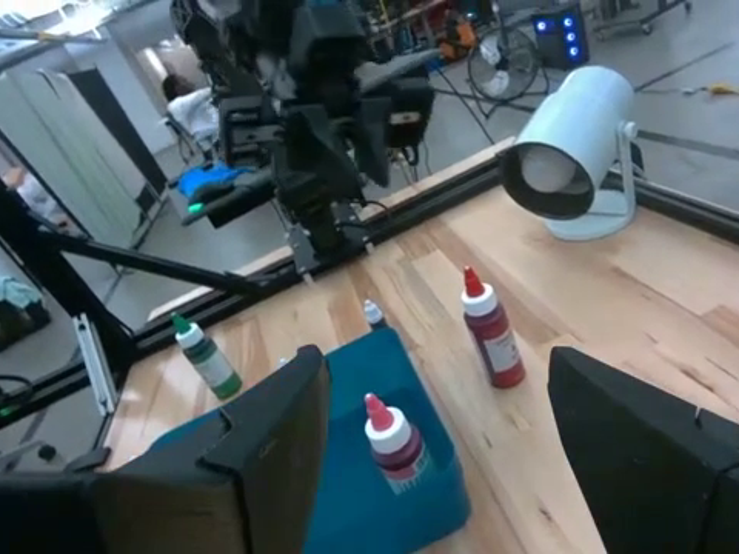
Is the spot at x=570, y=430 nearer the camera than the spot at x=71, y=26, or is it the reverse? the spot at x=570, y=430
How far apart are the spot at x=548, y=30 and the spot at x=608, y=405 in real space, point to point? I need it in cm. 450.7 cm
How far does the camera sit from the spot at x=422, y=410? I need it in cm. 45.6 cm
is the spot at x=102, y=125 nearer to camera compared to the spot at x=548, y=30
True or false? false
